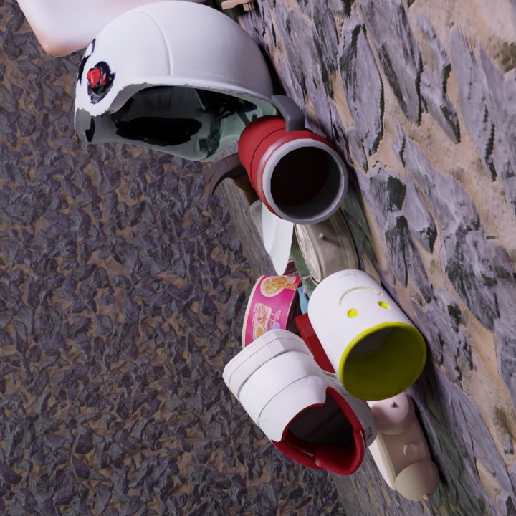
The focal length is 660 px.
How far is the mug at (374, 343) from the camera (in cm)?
61.6
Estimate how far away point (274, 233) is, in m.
1.126
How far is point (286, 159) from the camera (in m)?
0.628
